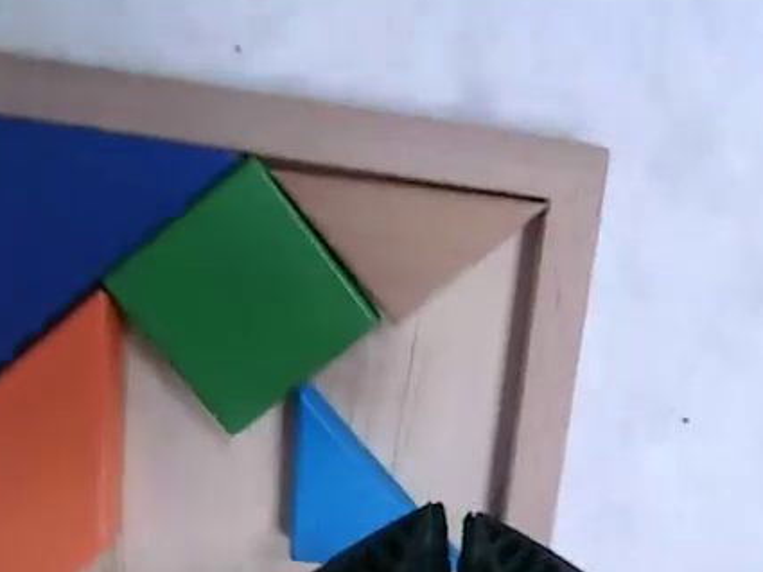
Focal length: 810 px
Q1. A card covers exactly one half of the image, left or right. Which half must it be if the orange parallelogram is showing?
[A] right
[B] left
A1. [A] right

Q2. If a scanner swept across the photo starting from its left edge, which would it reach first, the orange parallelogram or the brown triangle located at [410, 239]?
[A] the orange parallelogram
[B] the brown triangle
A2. [A] the orange parallelogram

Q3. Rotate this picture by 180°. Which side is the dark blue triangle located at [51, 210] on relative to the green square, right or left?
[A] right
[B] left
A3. [A] right

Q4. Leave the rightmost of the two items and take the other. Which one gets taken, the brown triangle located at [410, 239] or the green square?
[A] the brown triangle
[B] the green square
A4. [B] the green square

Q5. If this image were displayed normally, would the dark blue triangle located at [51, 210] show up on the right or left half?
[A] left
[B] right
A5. [A] left

